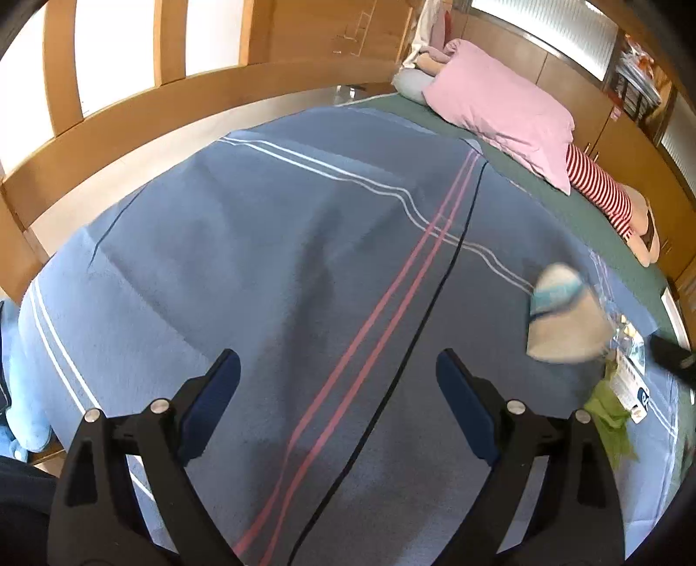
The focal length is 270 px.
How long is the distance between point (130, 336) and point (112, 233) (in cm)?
11.7

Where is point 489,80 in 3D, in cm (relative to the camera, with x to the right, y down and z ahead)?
(43.3, -57.1, 50.8)

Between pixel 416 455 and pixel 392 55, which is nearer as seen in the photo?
pixel 416 455

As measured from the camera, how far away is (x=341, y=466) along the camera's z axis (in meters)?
0.12

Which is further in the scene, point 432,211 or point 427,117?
point 427,117

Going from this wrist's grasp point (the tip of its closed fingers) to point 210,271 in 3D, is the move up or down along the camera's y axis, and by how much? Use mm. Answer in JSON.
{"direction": "up", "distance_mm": 41}

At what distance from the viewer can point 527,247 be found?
28.1cm

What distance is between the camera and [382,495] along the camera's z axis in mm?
111

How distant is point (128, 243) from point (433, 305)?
26.0 centimetres

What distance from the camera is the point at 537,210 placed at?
365 mm

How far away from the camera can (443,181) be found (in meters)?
0.32

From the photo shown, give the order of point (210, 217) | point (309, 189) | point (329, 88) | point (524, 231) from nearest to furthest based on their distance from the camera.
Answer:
point (210, 217) → point (309, 189) → point (524, 231) → point (329, 88)

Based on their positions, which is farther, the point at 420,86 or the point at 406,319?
the point at 420,86

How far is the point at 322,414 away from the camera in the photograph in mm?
136

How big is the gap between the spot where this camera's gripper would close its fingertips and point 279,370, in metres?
0.04

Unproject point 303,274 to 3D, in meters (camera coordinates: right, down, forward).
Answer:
(-0.023, -0.004, 0.186)

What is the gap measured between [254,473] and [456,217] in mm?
299

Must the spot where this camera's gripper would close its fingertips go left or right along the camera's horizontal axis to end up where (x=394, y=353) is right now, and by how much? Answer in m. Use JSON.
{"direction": "right", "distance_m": 0.037}

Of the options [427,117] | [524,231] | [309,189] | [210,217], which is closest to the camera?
[210,217]

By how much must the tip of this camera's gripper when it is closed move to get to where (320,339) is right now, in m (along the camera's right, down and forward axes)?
(-0.010, 0.002, 0.032)

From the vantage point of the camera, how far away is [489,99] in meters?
0.51

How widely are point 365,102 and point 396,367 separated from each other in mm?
603

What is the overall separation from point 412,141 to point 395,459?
42.3 centimetres

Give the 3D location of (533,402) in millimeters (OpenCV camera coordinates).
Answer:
(158, 98, 155)

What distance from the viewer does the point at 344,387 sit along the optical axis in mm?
148

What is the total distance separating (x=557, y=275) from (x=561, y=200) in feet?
1.51

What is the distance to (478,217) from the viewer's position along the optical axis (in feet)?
0.96
